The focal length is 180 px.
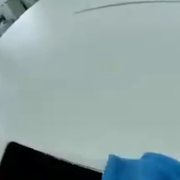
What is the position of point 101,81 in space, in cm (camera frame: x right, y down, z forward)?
(1.4, -1.0, 22.0)

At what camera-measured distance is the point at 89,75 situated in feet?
0.78

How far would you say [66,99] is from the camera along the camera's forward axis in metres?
0.23

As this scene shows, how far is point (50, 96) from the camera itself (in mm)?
248

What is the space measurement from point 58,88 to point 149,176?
0.18 meters

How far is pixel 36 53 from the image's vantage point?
1.195ft

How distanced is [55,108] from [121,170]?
0.13m

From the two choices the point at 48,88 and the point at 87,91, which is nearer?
the point at 87,91

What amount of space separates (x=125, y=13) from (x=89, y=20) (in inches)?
3.07

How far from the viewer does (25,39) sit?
470 millimetres

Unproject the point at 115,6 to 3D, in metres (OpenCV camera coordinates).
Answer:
(0.044, -0.186, 0.357)

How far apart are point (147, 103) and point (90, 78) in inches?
3.48

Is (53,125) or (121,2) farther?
(121,2)

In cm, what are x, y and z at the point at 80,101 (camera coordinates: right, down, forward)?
(-1.1, 1.4, 21.4)

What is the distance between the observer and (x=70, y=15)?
0.43 m

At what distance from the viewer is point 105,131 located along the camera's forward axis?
17.2 cm

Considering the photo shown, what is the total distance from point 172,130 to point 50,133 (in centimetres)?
13.9

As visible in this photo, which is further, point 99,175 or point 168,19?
point 168,19

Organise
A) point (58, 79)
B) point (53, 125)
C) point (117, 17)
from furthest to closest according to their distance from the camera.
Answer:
point (117, 17), point (58, 79), point (53, 125)

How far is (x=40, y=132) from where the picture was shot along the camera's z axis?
0.708 ft

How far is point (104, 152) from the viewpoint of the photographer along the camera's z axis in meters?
0.16

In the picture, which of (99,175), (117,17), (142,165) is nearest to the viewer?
(142,165)

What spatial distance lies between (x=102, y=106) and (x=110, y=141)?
44mm
